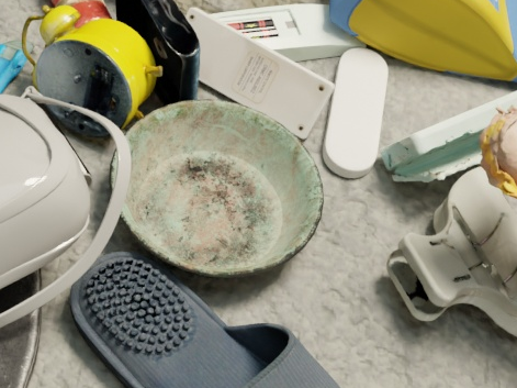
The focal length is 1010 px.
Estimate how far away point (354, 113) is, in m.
0.83
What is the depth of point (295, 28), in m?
0.85
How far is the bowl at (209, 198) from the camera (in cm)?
74.7
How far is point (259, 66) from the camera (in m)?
0.81
